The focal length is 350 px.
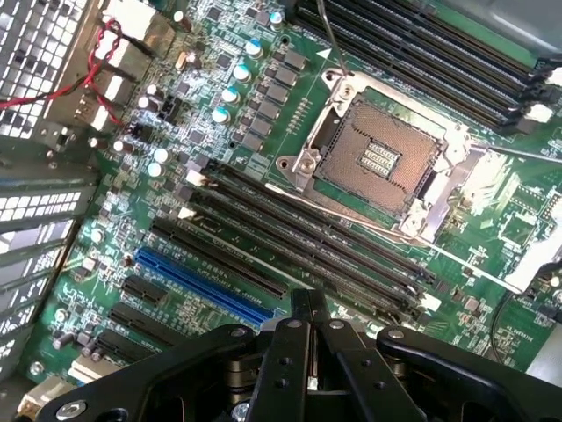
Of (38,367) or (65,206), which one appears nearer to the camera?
(65,206)

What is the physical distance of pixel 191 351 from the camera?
0.098m

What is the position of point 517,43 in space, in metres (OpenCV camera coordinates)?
(0.129, -0.093, 0.186)

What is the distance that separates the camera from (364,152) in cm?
19.9

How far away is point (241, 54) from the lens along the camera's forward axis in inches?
7.78

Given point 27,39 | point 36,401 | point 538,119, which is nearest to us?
point 27,39

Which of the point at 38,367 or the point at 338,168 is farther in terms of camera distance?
the point at 38,367

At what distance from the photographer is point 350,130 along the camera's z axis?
0.197 meters

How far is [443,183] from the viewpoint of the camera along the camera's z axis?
19.3 cm

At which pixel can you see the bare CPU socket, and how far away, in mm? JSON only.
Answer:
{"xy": [382, 158], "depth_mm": 199}

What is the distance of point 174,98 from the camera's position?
192 mm

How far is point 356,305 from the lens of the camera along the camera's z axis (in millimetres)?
207

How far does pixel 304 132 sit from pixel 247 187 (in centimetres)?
4.6

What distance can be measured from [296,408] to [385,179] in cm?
15.4

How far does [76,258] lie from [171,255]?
0.203 ft

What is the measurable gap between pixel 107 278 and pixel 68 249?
0.031 m

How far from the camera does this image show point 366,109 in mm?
195

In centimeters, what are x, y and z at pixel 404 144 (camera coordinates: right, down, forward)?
(7.1, -4.0, 19.7)
